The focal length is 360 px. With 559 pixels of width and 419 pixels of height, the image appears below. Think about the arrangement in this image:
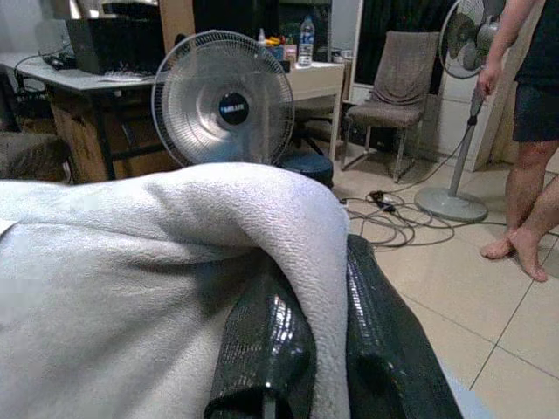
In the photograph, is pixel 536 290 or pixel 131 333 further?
pixel 536 290

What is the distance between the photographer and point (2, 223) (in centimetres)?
11.3

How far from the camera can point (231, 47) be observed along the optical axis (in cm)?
104.9

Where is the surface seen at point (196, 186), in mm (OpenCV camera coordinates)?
(-21, -6, 87)

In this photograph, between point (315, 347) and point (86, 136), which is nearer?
point (315, 347)

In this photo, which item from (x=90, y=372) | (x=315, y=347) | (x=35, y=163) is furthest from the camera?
(x=35, y=163)

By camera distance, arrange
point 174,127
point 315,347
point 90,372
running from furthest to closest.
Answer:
point 174,127 > point 90,372 > point 315,347

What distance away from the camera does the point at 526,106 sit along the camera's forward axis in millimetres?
1239

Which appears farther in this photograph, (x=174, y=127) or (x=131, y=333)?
(x=174, y=127)

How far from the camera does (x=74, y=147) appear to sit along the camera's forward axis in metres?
1.400

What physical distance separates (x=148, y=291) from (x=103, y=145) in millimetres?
1090

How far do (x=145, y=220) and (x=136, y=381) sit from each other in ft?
0.138

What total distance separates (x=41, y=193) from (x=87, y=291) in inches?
2.12

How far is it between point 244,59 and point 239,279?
1087 millimetres

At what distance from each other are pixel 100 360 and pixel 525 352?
1.260 metres

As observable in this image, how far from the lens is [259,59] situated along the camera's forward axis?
109.3 centimetres

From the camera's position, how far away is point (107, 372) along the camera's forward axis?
0.094m

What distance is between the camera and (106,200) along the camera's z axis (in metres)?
0.106

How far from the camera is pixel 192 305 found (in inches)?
3.77

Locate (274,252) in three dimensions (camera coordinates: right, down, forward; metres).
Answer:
(-0.002, 0.008, 0.068)

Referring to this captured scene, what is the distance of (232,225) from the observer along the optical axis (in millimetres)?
79

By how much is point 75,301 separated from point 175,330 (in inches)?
1.11

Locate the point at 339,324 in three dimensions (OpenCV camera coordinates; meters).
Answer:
(0.010, 0.020, 0.062)
